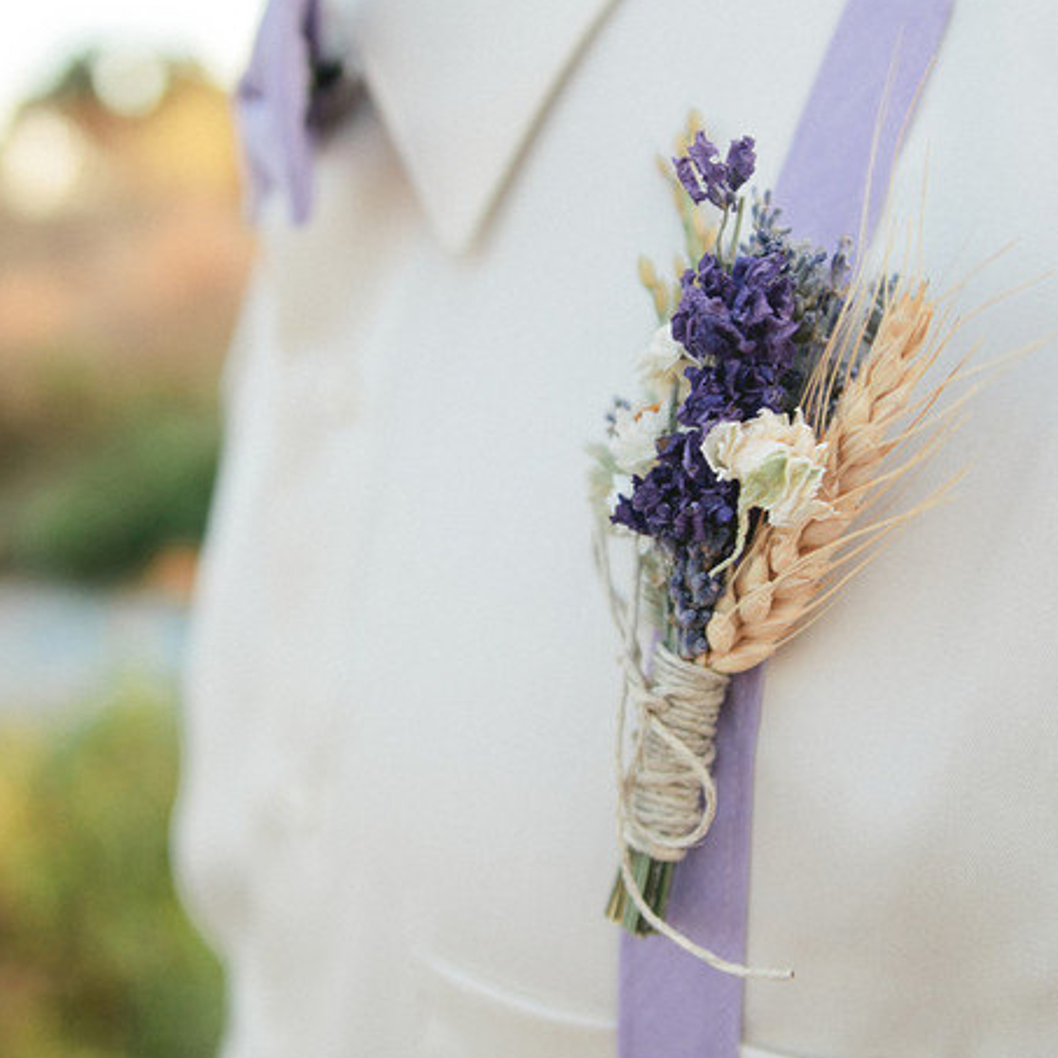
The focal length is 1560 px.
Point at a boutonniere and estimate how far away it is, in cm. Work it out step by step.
Location: (741, 482)
Opposite edges: (636, 930), (748, 138)
Apparent size = √((748 − 636)² + (930 − 138)²) = 800 px
True size ≈ 12.5 cm
Distance = focal length × true size / apparent size = 1560 × 12.5 / 800 = 24.4 cm
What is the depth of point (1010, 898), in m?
0.251
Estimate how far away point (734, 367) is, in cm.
24.0
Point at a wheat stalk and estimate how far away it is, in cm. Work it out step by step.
Location: (851, 484)
Opposite edges: (739, 671), (930, 297)
Apparent size = √((930 − 739)² + (671 − 297)²) = 420 px
True size ≈ 6.5 cm
Distance = focal length × true size / apparent size = 1560 × 6.5 / 420 = 24.1 cm
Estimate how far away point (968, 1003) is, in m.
0.257
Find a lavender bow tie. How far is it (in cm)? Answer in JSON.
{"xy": [290, 78], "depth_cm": 33.2}
